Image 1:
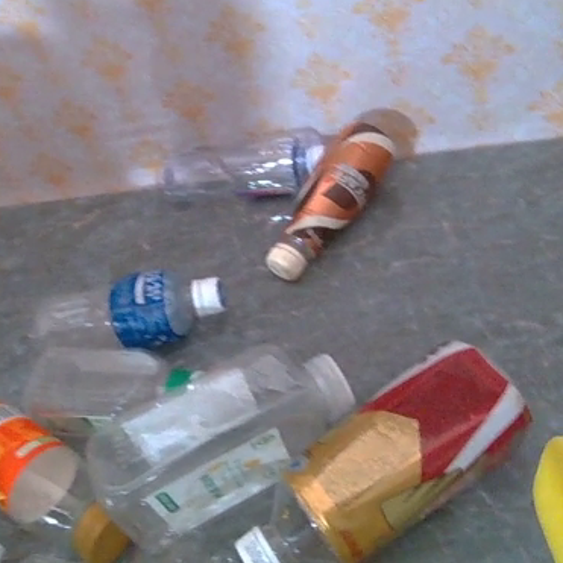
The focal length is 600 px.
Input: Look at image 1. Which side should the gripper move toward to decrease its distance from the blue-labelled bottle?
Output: left
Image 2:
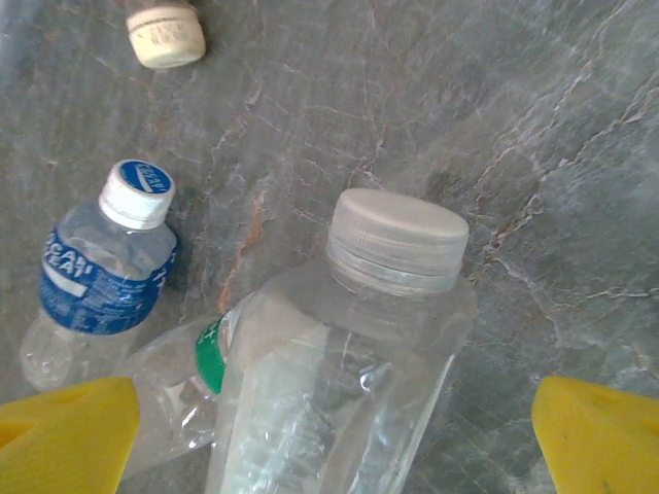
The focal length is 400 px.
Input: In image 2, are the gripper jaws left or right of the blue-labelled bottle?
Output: right
